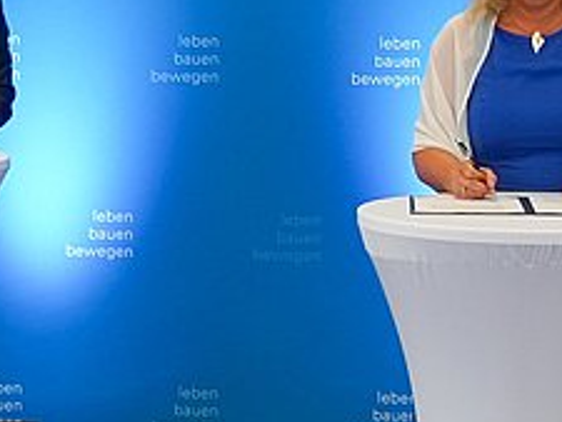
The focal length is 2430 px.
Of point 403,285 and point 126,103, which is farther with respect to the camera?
point 126,103

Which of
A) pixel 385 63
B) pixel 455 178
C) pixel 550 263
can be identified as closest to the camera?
pixel 550 263

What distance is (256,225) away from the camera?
6.43 m

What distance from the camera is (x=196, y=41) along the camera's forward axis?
639 cm

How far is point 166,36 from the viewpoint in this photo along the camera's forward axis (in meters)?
6.40

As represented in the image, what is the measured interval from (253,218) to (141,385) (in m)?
0.54

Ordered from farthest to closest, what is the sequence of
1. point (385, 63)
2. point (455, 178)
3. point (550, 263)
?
1. point (385, 63)
2. point (455, 178)
3. point (550, 263)

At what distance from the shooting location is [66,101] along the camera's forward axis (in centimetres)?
643

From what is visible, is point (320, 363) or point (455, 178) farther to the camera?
point (320, 363)

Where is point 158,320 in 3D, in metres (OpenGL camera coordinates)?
(-0.33, -0.29, -6.48)

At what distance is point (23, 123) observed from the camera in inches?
253

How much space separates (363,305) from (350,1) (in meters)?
0.80

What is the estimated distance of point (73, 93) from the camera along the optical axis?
6.43 metres

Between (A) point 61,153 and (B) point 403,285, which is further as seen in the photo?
(A) point 61,153

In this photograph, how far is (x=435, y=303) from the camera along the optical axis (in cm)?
399

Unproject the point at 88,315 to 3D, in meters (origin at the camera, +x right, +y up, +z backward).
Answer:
(-0.51, -0.28, -6.49)

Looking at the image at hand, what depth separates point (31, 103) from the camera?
6.42 m

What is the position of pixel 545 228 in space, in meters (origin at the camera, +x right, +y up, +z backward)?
(0.43, -0.03, -3.94)

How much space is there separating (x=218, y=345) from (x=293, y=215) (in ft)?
1.33

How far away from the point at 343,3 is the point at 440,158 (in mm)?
1575

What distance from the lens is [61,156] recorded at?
644cm

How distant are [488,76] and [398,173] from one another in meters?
1.48
